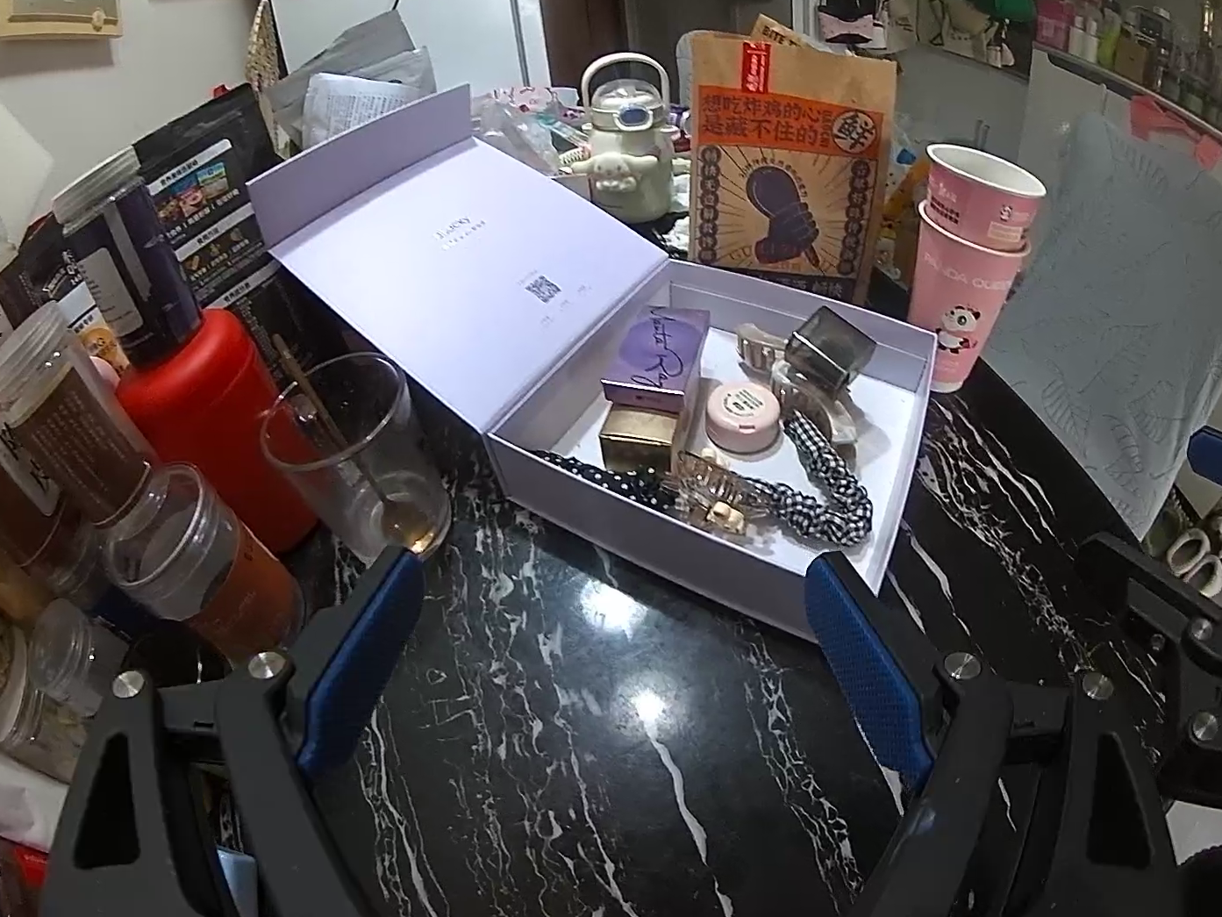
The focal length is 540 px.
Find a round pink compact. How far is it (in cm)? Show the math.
Location: (744, 413)
Endpoints: (705, 417), (779, 417)
Size in the image = 779 − 705 = 74 px
Actual size ≈ 4.8 cm
Distance from the camera = focal length × actual size / size in the image = 540 × 4.8 / 74 = 35.0 cm
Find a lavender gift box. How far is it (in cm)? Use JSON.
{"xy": [682, 567], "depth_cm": 26.9}
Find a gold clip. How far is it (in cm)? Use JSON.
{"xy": [713, 501], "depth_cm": 27.7}
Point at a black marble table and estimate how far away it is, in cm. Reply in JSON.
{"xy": [612, 734], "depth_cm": 22.5}
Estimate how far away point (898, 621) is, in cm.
8.2
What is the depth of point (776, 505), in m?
0.29
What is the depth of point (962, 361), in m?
0.34
